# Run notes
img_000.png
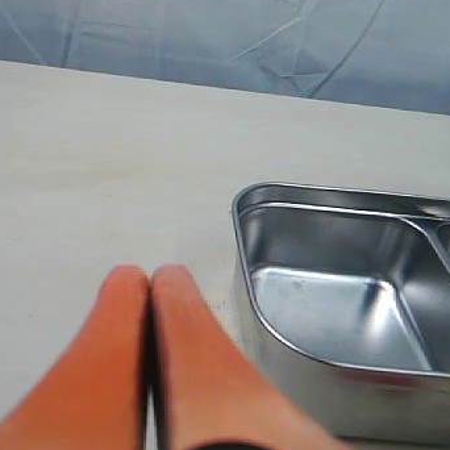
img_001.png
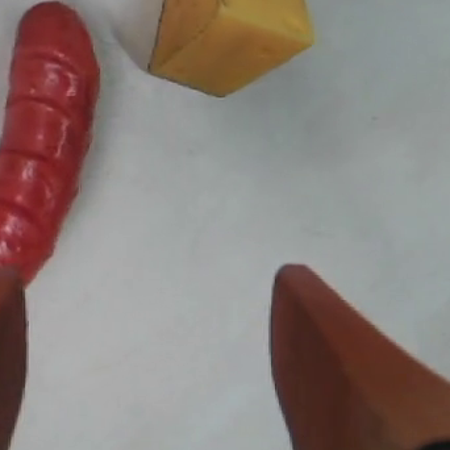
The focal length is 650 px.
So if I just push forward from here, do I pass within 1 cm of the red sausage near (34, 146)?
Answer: Nope
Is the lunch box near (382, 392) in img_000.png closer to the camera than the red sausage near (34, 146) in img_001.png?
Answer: Nope
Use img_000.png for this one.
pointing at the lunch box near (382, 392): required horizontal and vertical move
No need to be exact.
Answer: Right 11 cm, down 14 cm
